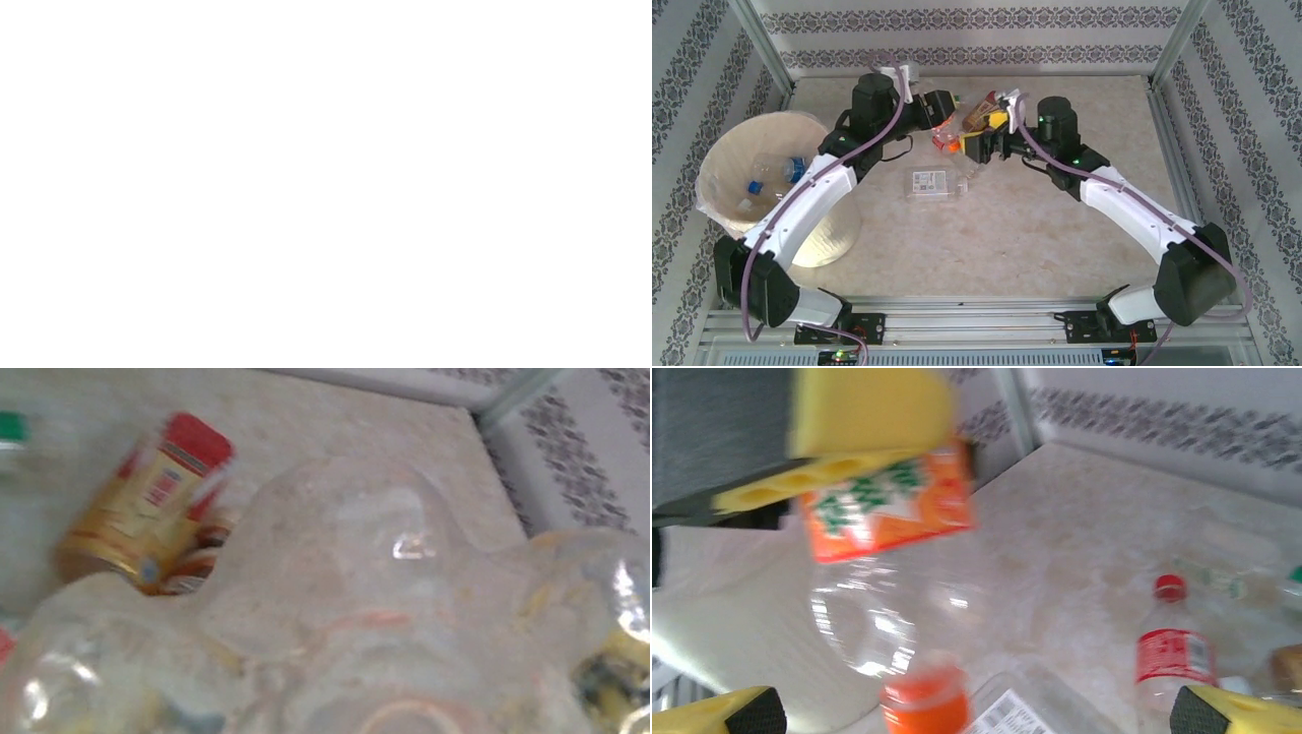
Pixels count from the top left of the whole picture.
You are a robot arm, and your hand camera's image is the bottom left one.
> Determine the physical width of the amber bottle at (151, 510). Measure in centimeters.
6.8 centimeters
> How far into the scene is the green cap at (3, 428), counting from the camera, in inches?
13.7 inches
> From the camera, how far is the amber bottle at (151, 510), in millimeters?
365 millimeters
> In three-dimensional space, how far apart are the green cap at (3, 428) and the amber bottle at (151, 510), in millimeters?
101 millimeters
